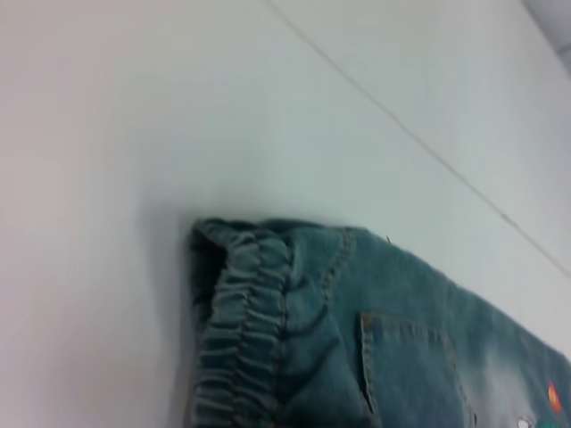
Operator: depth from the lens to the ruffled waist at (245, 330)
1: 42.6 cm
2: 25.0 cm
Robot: 2
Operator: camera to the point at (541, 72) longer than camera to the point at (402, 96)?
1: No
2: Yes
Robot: 2
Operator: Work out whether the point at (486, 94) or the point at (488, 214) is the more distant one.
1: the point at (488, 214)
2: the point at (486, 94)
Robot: 2
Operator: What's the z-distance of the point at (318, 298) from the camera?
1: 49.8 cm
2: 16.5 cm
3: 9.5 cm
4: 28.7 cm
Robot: 4
